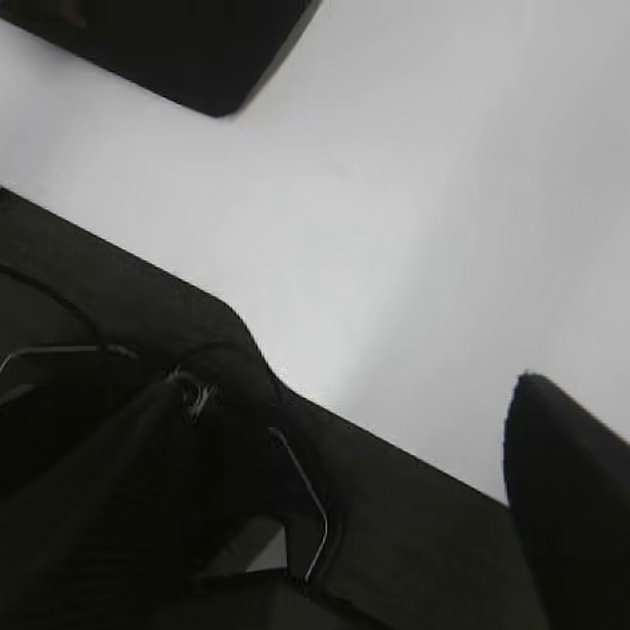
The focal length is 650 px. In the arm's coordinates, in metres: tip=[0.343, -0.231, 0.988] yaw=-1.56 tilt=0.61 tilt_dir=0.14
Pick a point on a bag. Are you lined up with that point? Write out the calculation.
Bag: pixel (180, 55)
Going straight down, the gripper lands at: (380, 419)
Gap right in the image ≈ -0.092 m
Gap up in the image ≈ 0.177 m
Image right, in the arm's axes = (cos(yaw), sin(yaw)) = (cos(-1.56), sin(-1.56)) = (0.011, -1.000)
Image up, in the arm's axes = (-sin(yaw), cos(yaw)) = (1.000, 0.011)
Move = gap right × image right + gap up × image up = -0.092 × (0.011, -1.000) + 0.177 × (1.000, 0.011) = (0.176, 0.094) m
New position = tip + move = (0.343, -0.231) + (0.176, 0.094) = (0.519, -0.137) m
Distance to move = √(0.176² + 0.094²) = 0.200 m
Lined up (within 0.02 m)? 0.200 ≥ 0.02, so no
